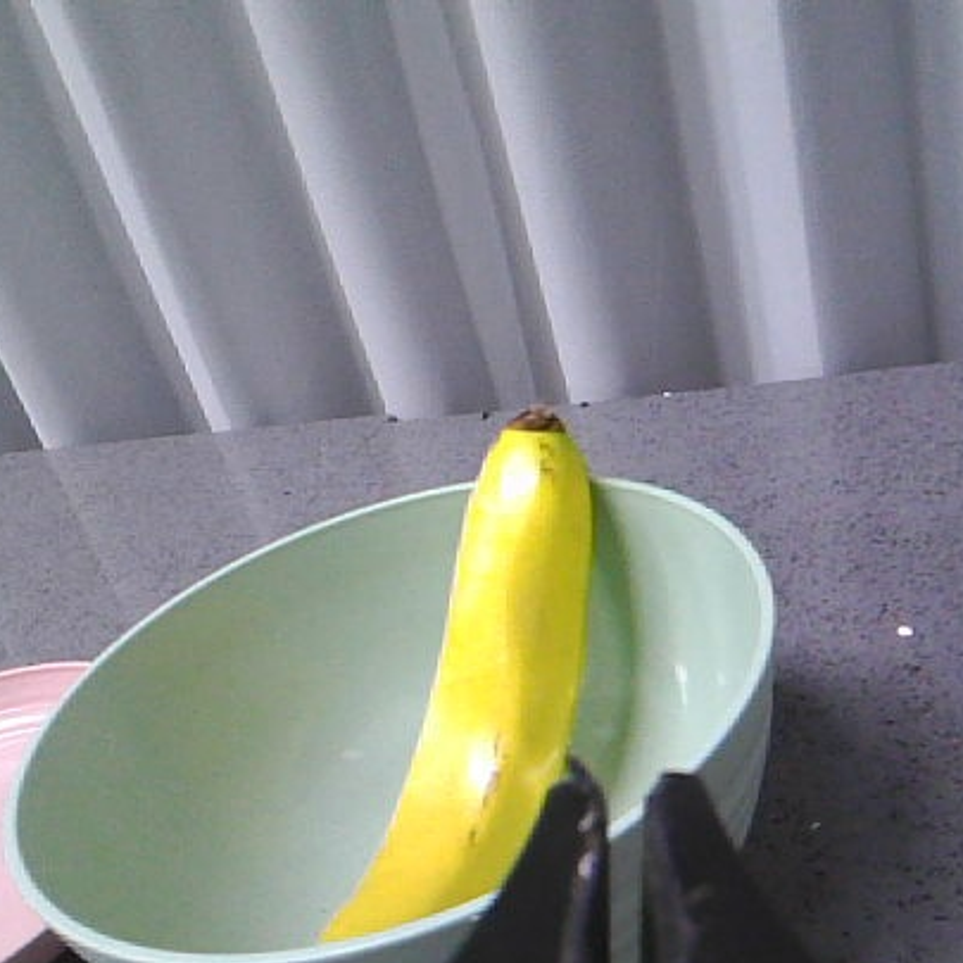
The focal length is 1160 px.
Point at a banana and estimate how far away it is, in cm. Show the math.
Position in the image: (500, 719)
Opposite edges: (436, 675), (574, 722)
Size in the image = √((574 − 436)² + (722 − 675)²) = 146 px
True size ≈ 4.3 cm
Depth = focal length × true size ÷ size in the image = 1160 × 4.3 ÷ 146 = 34.2 cm
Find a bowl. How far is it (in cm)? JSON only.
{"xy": [203, 797], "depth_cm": 34.9}
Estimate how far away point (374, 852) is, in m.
0.365
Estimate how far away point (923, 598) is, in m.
0.441
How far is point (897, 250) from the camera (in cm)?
62.8
